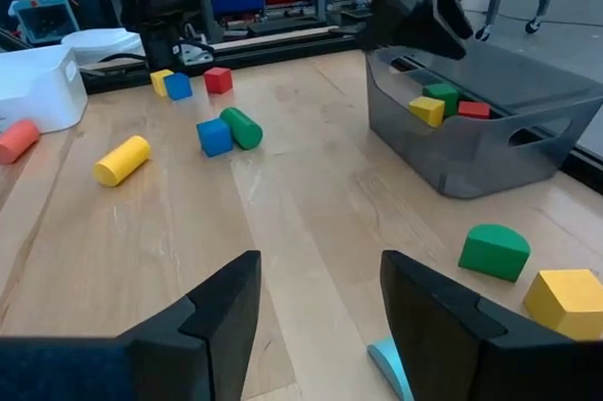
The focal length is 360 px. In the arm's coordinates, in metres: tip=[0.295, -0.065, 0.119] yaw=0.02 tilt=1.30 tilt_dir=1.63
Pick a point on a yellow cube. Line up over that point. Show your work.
Yellow cube: pixel (569, 301)
Spot straight below the gripper: below the picture
Gap right in the picture: about 0.138 m
Gap up in the picture: about 0.054 m
Picture right, in the arm's axes = (cos(yaw), sin(yaw)) = (cos(0.02), sin(0.02)) = (1.000, 0.020)
Picture up, in the arm's axes = (-sin(yaw), cos(yaw)) = (-0.020, 1.000)
Move = gap right * picture right + gap up * picture up = 0.138 * (1.000, 0.020) + 0.054 * (-0.020, 1.000) = (0.137, 0.057) m
Target = tip + move = (0.295, -0.065) + (0.137, 0.057) = (0.432, -0.008) m
Distance to move = sqrt(0.137^2 + 0.057^2) = 0.148 m
Lined up already (within 0.02 m)? 0.148 >= 0.02, so no
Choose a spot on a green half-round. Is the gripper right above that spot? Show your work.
Green half-round: pixel (495, 250)
Spot straight below the gripper: below the picture
Gap right in the picture: about 0.118 m
Gap up in the picture: about 0.101 m
Picture right, in the arm's axes = (cos(yaw), sin(yaw)) = (cos(0.02), sin(0.02)) = (1.000, 0.020)
Picture up, in the arm's axes = (-sin(yaw), cos(yaw)) = (-0.020, 1.000)
Move = gap right * picture right + gap up * picture up = 0.118 * (1.000, 0.020) + 0.101 * (-0.020, 1.000) = (0.116, 0.103) m
Target = tip + move = (0.295, -0.065) + (0.116, 0.103) = (0.411, 0.038) m
Distance to move = sqrt(0.116^2 + 0.103^2) = 0.155 m
Lined up (within 0.02 m)? 0.155 >= 0.02, so no
